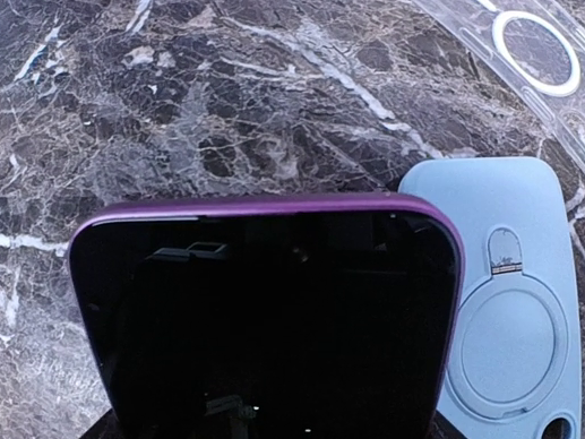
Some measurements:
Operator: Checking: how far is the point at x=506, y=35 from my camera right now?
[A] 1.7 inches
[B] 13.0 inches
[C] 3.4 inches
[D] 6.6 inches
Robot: [D]
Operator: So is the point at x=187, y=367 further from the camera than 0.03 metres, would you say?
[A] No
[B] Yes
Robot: [B]
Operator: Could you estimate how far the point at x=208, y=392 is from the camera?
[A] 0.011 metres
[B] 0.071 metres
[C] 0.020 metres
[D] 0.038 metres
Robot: [B]
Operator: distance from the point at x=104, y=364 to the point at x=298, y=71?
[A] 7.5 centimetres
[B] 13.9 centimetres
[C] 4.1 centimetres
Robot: [B]
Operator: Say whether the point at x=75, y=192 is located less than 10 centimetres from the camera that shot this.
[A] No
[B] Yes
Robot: [A]
